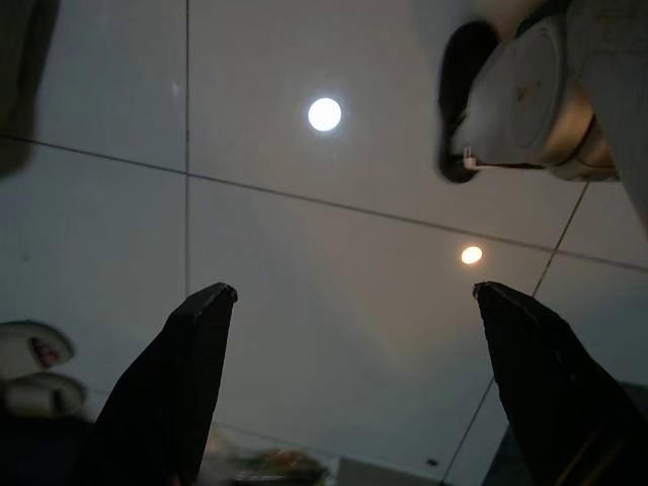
How far are the surface at 172,245 and the surface at 579,120 from each other? No need to be exact. -> 0.70m
When you look at this picture and think about how far things are from the camera, which would you say is nearer, the surface at 557,385 or the surface at 579,120? -> the surface at 557,385
Which is closer to the camera if you compare the surface at 518,418 and the surface at 468,451? -> the surface at 518,418
How far does the camera sit from the surface at 462,450? No need to be exact. -> 0.84m
